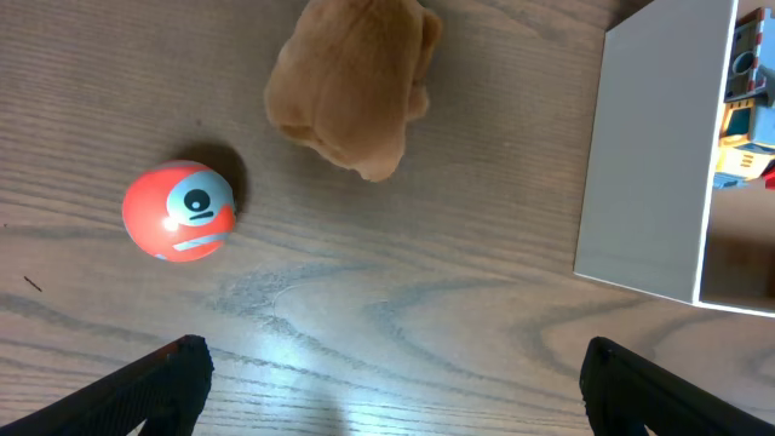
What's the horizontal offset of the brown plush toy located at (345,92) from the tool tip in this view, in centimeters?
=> 2.3 cm to the left.
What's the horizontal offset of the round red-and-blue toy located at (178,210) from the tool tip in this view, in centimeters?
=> 11.2 cm to the left.
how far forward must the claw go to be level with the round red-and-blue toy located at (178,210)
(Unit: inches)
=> 4.6 in in the pointing direction.
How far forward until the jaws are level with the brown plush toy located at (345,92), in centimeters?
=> 13.7 cm ahead.
